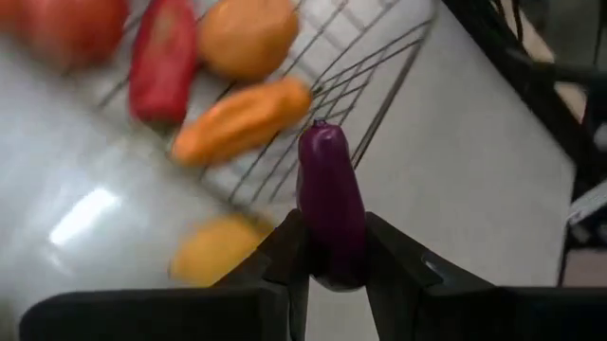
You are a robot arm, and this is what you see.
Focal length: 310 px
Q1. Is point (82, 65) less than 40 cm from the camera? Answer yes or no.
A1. yes

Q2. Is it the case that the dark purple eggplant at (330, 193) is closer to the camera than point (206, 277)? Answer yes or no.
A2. yes

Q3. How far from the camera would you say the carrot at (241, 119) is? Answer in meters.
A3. approx. 0.220 m

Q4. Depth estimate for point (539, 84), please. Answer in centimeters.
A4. approx. 49.0 cm

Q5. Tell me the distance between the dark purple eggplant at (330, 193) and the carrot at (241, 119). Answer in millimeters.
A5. approx. 153 mm

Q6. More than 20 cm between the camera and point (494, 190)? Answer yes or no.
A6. yes

